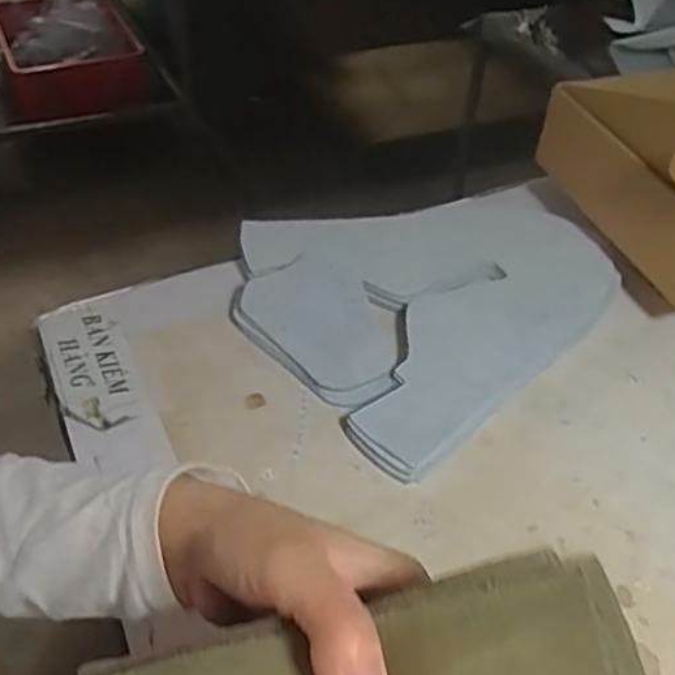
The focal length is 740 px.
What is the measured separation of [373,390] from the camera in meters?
0.490

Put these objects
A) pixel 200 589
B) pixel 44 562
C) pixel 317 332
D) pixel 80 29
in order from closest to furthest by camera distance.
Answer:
pixel 200 589 → pixel 44 562 → pixel 317 332 → pixel 80 29

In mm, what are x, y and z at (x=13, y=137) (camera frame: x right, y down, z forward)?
(-990, -612, 2269)

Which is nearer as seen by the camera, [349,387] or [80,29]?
[349,387]

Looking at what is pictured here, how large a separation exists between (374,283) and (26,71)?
2384 mm

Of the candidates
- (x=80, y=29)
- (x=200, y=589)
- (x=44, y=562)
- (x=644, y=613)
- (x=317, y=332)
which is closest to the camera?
(x=200, y=589)

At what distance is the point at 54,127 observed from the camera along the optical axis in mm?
2255

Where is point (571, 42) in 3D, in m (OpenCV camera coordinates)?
(0.516, -0.651, 1.624)

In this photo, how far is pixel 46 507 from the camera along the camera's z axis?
30.2 centimetres

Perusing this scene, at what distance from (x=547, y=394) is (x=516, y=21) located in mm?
1135

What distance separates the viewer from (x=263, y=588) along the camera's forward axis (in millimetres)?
223

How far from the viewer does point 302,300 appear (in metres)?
0.537

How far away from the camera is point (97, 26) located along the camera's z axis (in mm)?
2620

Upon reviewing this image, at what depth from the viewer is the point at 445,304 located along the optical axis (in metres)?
0.546

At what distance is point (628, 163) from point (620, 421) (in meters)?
0.190

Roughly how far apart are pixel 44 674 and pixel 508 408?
3.360 feet

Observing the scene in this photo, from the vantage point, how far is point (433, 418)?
1.553ft

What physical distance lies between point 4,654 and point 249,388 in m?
1.014

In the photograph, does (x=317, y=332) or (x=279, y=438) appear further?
(x=317, y=332)

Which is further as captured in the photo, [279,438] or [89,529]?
[279,438]

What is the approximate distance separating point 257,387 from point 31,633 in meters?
0.986

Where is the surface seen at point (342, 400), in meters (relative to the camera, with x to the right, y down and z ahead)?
(0.003, 0.042, 0.491)

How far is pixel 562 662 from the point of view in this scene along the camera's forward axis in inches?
7.32
